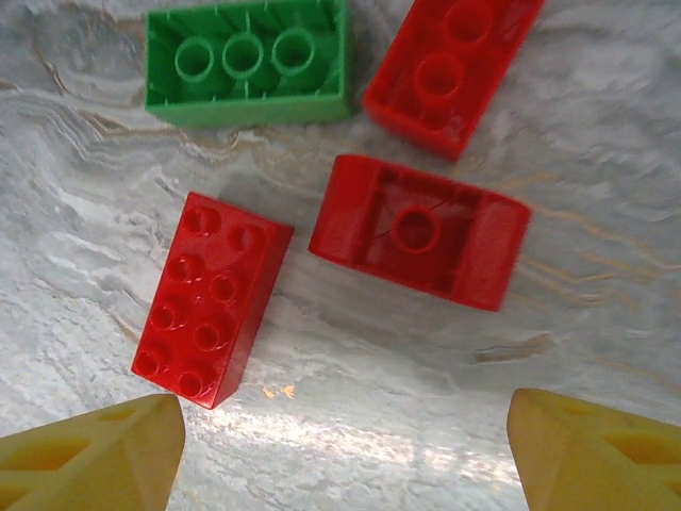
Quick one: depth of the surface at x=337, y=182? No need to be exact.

5 in

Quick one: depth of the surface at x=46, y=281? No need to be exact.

6 in

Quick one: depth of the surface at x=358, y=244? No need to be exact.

5 in

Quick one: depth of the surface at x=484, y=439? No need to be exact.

5 in

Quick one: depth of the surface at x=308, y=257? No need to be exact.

6 in

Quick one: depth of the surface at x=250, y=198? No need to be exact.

6 in

